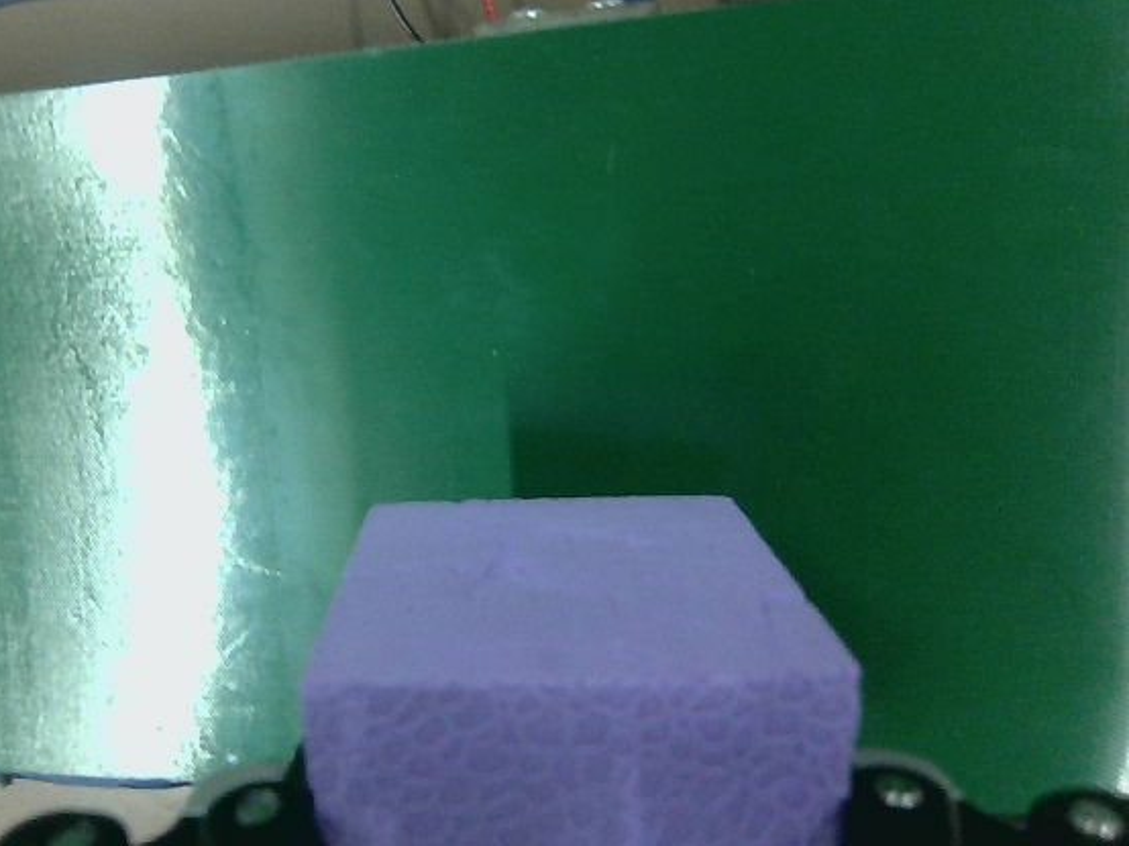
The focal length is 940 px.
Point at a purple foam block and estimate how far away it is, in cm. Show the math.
Pixel: (543, 671)
Edge pixels: (308, 671), (856, 671)
Apparent size = 856 - 308 = 548 px
Physical size: about 6.4 cm
Depth = focal length * physical size / apparent size = 940 * 6.4 / 548 = 11.0 cm
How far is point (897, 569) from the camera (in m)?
0.176
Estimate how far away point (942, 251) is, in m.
0.165
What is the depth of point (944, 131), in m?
0.161
